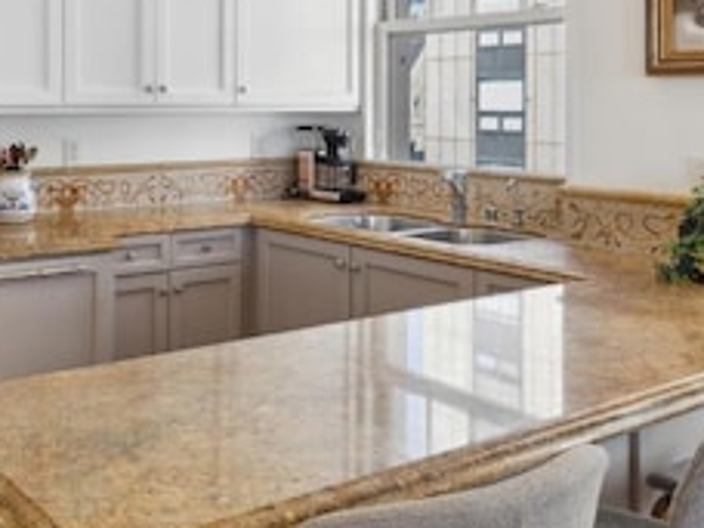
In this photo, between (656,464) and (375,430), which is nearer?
(375,430)

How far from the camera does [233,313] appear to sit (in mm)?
3617

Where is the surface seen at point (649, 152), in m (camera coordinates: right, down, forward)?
(0.87, -0.36, 3.09)

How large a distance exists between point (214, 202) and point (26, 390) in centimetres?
275

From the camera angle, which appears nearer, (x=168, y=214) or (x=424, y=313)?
(x=424, y=313)

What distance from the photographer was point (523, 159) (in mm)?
3905

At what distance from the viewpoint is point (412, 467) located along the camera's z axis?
4.10 ft

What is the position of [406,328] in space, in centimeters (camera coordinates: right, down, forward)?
(9, 12, 192)

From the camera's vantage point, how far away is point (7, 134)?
11.2 feet

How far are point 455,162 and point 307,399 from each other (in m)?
2.78

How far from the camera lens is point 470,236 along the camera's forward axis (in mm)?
3650

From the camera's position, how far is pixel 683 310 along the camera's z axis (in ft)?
7.65

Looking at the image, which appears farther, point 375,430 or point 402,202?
point 402,202

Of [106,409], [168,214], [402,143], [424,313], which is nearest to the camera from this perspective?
[106,409]

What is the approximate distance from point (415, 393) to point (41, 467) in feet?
2.01

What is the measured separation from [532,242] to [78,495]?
2511 millimetres

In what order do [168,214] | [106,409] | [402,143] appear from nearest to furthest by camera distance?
1. [106,409]
2. [168,214]
3. [402,143]

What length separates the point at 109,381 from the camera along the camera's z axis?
1478mm

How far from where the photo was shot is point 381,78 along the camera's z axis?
4303 millimetres

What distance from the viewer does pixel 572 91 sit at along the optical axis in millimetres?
3239

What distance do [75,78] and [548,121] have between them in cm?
185

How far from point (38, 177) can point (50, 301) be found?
31.1 inches

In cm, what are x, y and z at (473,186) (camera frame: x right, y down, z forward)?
(45, -32, 382)
